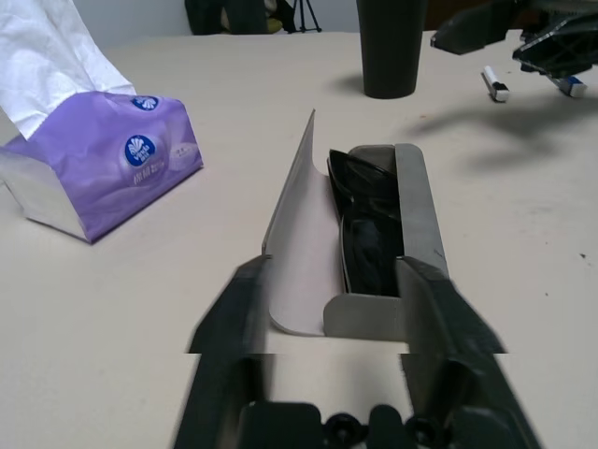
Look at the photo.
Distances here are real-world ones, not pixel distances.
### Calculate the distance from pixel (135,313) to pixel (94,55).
22.4 cm

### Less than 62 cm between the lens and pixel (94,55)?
yes

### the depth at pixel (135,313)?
19.4 cm

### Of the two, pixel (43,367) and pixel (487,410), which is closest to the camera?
pixel (487,410)

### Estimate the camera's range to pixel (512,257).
19.2 cm

